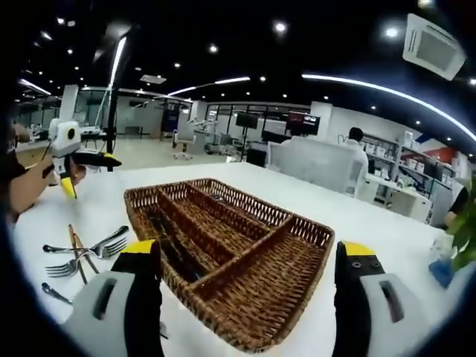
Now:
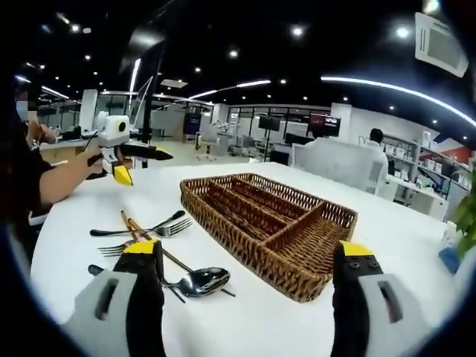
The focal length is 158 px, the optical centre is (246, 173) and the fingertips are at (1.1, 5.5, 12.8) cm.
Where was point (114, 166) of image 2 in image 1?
[62, 178]
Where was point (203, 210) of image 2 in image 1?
[138, 229]
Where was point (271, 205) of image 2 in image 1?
[228, 220]
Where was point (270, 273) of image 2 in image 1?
[207, 317]
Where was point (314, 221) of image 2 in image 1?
[280, 240]
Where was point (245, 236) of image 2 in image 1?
[172, 273]
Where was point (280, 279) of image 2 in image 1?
[219, 327]
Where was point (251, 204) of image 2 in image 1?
[197, 222]
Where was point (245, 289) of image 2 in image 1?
[181, 331]
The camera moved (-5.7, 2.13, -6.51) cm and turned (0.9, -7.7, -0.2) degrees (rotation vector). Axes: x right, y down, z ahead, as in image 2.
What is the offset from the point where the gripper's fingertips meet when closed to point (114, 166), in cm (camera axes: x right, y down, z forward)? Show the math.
In image 1: (62, 178)
Lens distortion: too large to triangulate
Estimated depth ≈ 20.6 cm
Right of the camera ≈ -23.2 cm
Down from the camera ≈ -1.3 cm
From the fingertips = (right, down, depth) - fingertips = (-23.2, -1.3, 20.6) - (1.1, 5.5, 12.8) = (-24.3, -6.8, 7.8) cm
Between the fingers? no
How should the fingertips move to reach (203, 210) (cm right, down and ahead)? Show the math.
In image 1: (138, 229)
Lens distortion: too large to triangulate
Estimated depth ≈ 26.4 cm
Right of the camera ≈ -7.5 cm
Down from the camera ≈ 6.4 cm
From the fingertips = (right, down, depth) - fingertips = (-7.5, 6.4, 26.4) - (1.1, 5.5, 12.8) = (-8.6, 0.9, 13.6) cm
Between the fingers? no
